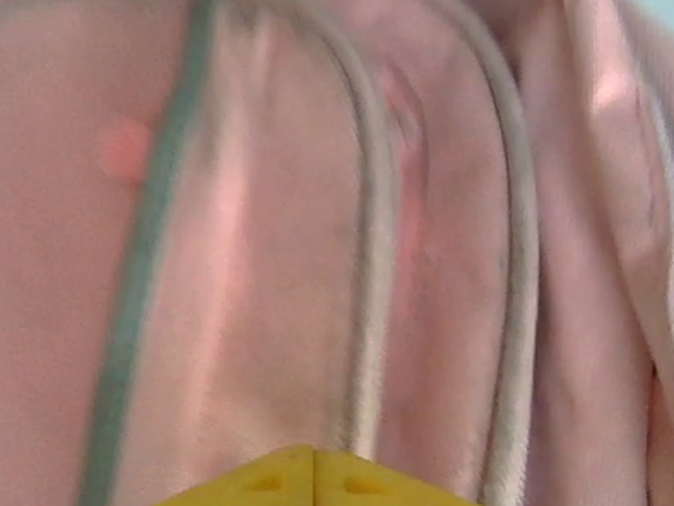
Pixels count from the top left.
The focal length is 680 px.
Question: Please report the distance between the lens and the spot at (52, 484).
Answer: ~15.7 cm

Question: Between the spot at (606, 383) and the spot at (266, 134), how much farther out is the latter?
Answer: ~2.3 cm

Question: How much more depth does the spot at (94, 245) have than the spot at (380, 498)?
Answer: ~7.9 cm

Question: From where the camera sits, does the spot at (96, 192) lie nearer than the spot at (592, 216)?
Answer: no

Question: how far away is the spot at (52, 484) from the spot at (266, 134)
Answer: ~9.7 cm

